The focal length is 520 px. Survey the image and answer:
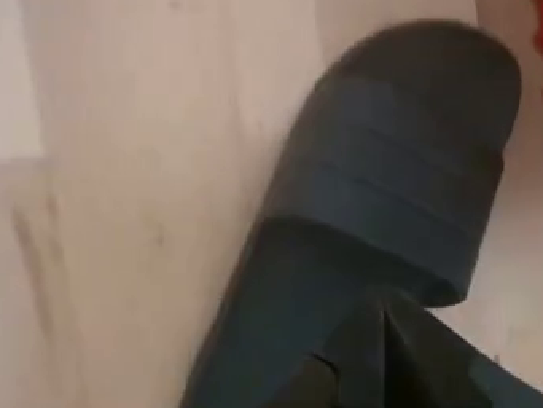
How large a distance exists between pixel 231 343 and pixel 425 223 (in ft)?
0.330

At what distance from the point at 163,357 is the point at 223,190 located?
0.091 m

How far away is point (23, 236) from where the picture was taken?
0.264 metres

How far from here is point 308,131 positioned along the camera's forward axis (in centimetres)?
23.6

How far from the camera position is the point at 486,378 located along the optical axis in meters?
0.063

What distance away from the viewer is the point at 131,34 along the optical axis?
26.8 centimetres

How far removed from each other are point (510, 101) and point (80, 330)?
0.809 feet

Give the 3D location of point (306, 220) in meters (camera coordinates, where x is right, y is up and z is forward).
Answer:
(0.015, -0.007, 0.219)

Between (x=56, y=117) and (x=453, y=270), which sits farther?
(x=56, y=117)

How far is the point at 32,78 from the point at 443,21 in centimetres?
21.2

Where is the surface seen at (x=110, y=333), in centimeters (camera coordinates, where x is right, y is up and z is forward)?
(-7.9, -6.5, 26.8)

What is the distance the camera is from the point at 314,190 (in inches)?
8.70

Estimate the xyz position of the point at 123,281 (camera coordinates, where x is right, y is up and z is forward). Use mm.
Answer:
(-73, -39, 268)

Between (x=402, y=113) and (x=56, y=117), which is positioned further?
(x=56, y=117)

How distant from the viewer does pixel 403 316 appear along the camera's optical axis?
8.6 centimetres

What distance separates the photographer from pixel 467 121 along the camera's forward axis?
0.763 feet

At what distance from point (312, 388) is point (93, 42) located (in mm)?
245

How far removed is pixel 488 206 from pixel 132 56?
18.6 cm

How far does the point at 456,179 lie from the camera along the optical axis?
0.220 meters

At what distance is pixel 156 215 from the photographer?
0.269 metres

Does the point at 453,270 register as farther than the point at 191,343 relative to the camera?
No
